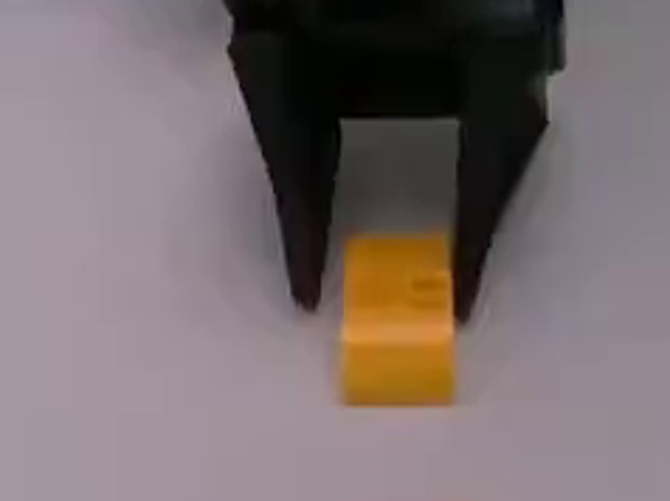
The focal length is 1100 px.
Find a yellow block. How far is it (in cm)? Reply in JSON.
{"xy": [395, 274], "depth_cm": 32.1}
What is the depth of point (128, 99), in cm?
43.5
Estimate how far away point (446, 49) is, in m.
0.34
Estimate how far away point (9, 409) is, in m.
0.33
